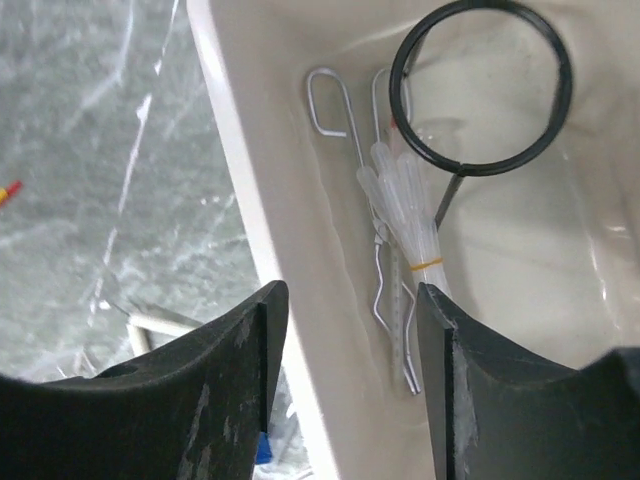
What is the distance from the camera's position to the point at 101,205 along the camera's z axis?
0.380 m

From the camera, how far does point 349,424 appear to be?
0.675 ft

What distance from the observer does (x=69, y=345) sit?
38.7 cm

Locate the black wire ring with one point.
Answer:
(482, 170)

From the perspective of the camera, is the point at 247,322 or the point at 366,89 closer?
the point at 247,322

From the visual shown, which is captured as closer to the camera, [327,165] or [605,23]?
[605,23]

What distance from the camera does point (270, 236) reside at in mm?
191

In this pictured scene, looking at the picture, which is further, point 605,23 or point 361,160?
point 361,160

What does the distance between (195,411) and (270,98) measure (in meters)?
0.190

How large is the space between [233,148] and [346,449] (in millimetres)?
142

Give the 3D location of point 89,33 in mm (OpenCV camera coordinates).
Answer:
(-191, -173, 383)

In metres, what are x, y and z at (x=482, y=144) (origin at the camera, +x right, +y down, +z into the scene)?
(0.119, -0.070, 0.306)

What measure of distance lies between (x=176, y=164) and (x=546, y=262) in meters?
0.296

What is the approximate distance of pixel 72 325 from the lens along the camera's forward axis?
38.7 cm

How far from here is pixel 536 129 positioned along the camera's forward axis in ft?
0.975

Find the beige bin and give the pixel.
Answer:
(237,200)

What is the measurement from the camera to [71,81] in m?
0.387

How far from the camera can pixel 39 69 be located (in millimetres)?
394

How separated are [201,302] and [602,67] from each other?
12.83 inches
